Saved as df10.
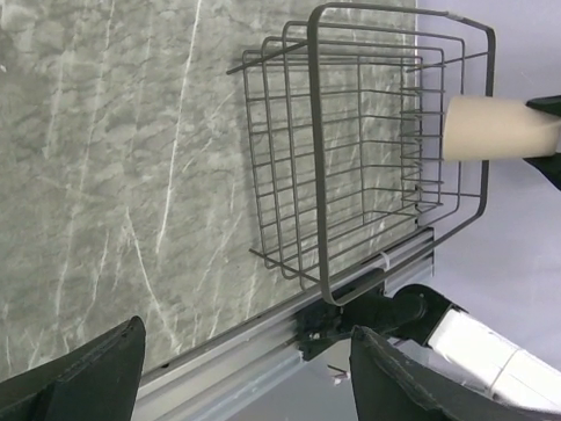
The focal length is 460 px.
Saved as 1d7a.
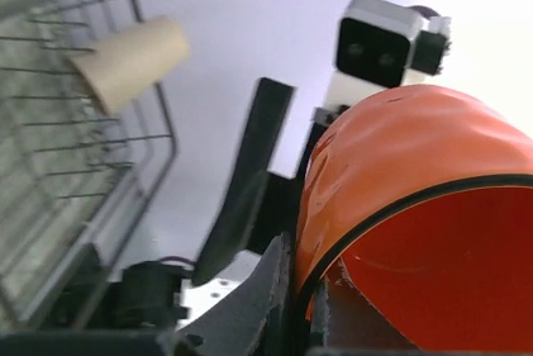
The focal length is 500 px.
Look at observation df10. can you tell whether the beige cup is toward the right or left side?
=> right
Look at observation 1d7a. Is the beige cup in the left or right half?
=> left
